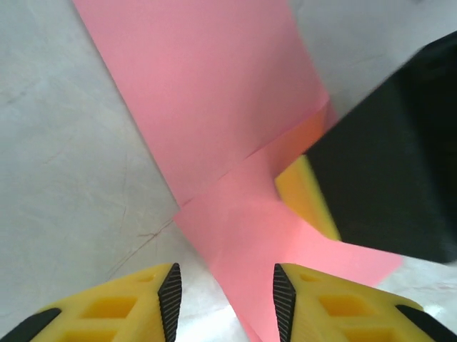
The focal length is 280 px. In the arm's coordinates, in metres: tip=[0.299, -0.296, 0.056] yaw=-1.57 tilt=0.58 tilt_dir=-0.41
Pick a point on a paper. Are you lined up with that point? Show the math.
Paper: pixel (213, 92)
Spot straight below the gripper: (205, 253)
Error right in the picture ≈ 0.003 m
Error up in the picture ≈ 0.075 m
Picture right, in the arm's axes = (cos(yaw), sin(yaw)) = (cos(-1.57), sin(-1.57)) = (0.001, -1.000)
Picture up, in the arm's axes = (-sin(yaw), cos(yaw)) = (1.000, 0.001)
Move = error right × picture right + error up × picture up = 0.003 × (0.001, -1.000) + 0.075 × (1.000, 0.001) = (0.075, -0.003) m
Target = tip + move = (0.299, -0.296) + (0.075, -0.003) = (0.374, -0.299) m
Length of the move = √(0.075² + (-0.003)²) = 0.075 m
Lined up (within 0.02 m)? 0.075 ≥ 0.02, so no
